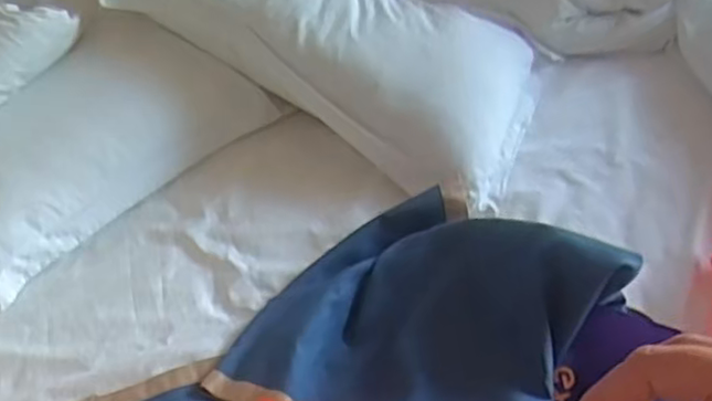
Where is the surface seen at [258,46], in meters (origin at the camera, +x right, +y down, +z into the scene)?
(-0.160, -0.249, 1.198)

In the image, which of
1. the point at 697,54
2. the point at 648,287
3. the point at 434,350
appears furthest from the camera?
the point at 697,54

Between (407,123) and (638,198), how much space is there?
36.4 centimetres

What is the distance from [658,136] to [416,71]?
1.367 ft

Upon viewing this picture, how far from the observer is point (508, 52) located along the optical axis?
133.2 cm

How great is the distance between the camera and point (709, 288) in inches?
40.37

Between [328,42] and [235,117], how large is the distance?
8.50 inches

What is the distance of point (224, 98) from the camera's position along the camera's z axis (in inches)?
49.61

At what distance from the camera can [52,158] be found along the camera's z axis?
1057 millimetres

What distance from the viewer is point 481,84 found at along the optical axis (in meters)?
1.225

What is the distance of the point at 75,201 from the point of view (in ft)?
3.471

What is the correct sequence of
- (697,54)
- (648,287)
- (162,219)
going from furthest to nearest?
(697,54) > (162,219) > (648,287)

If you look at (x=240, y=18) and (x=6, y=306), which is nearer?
(x=6, y=306)

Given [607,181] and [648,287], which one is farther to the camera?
[607,181]

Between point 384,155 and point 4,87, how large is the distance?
60.2cm

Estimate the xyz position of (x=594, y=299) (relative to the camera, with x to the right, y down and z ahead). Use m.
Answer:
(0.265, 0.113, 0.854)

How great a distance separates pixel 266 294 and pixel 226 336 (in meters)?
0.089

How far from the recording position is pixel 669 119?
1.351m

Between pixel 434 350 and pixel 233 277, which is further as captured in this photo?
pixel 233 277

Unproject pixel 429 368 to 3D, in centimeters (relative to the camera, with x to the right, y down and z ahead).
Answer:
(8.8, 20.3, 88.9)

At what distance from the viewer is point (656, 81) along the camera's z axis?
142.0 cm

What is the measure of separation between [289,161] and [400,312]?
385mm

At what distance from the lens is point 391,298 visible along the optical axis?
3.196 ft
